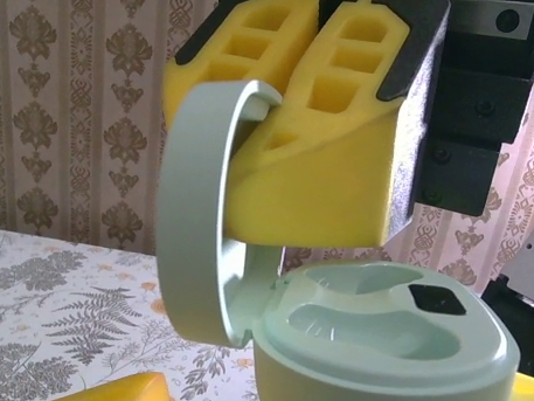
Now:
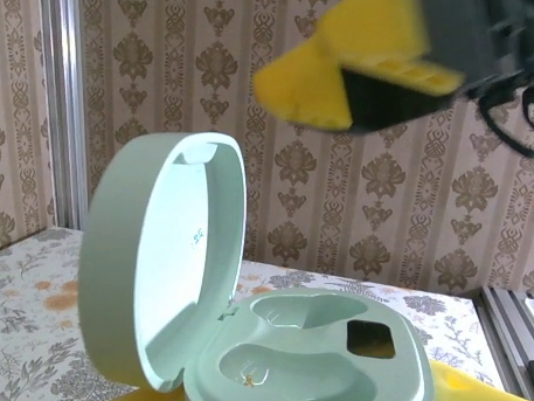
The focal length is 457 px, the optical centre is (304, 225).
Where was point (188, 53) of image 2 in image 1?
[97, 34]
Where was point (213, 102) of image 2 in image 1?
[125, 88]
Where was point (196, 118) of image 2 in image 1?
[108, 105]
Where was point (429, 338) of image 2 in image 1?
hidden
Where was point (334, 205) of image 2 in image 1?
hidden
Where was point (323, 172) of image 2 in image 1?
hidden
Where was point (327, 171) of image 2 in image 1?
hidden
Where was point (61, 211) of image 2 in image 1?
out of view
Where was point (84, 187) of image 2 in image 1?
out of view
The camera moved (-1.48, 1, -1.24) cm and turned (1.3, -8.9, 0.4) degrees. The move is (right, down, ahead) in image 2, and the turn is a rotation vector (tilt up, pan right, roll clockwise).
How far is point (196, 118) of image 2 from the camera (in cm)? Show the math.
In image 1: (108, 105)
Lens distortion: small
Without the rotation = (108, 105) rotated by (-1.3, 8.9, -0.4) degrees = (187, 123)
Parallax in x = 187 - 196 = -9 px, too small to triangulate
Depth by eye ≈ 74.0 cm
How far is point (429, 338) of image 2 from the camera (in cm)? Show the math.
In image 1: hidden, so can't triangulate
Depth by eye ≈ 57.4 cm
